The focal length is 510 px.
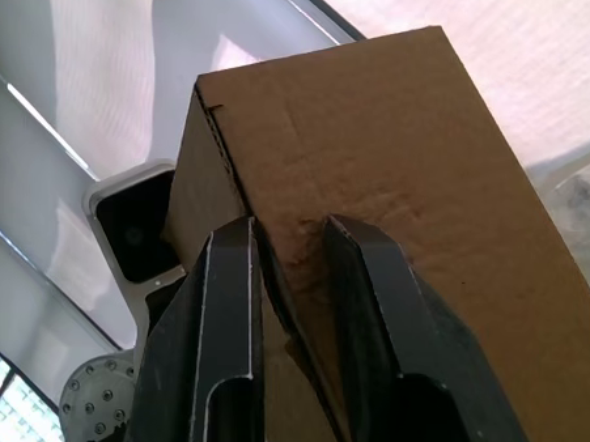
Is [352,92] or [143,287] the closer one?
[352,92]

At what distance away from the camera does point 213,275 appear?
0.077 meters

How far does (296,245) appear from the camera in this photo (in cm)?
10.4

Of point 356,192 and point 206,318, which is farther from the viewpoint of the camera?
point 356,192

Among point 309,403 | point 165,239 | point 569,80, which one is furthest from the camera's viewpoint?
point 569,80

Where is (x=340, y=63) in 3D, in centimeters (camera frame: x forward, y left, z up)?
(12.1, -1.1, 3.7)

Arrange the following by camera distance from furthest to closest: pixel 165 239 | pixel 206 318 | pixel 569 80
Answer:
1. pixel 569 80
2. pixel 165 239
3. pixel 206 318

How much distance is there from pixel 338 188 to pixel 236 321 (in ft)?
0.166

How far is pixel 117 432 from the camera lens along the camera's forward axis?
0.906 ft

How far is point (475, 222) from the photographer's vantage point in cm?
12.1

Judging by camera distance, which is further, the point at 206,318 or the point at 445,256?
the point at 445,256

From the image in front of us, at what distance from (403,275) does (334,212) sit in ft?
0.114

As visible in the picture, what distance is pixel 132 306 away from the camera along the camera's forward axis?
22.9cm

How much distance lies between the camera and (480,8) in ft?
2.875

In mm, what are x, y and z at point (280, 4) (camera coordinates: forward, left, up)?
(1075, 32, 463)

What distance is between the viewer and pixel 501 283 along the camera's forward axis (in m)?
0.115

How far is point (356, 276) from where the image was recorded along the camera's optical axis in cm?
8.0

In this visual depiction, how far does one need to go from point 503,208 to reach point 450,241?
0.056 ft

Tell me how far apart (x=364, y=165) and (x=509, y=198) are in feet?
0.122

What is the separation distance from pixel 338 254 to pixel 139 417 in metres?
0.046

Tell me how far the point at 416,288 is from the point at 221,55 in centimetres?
128.0

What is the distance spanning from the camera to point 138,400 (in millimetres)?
62

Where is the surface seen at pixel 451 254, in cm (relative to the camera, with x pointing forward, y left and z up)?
(11.7, -3.5, -0.7)
